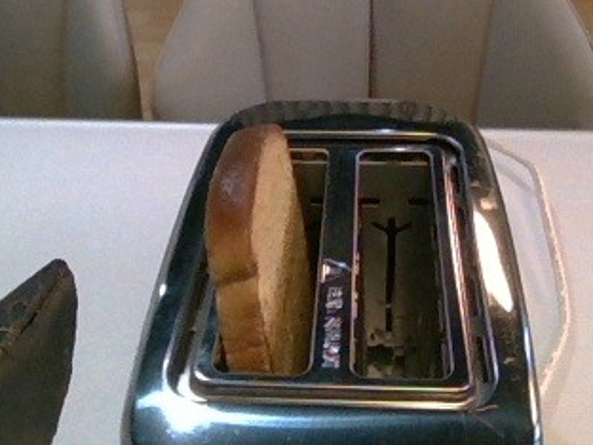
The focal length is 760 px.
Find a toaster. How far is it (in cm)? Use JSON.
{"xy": [333, 421], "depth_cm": 26.5}
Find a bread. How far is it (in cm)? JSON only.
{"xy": [257, 250], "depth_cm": 29.6}
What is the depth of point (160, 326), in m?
0.30
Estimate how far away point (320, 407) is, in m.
0.27
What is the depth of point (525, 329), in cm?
30.0
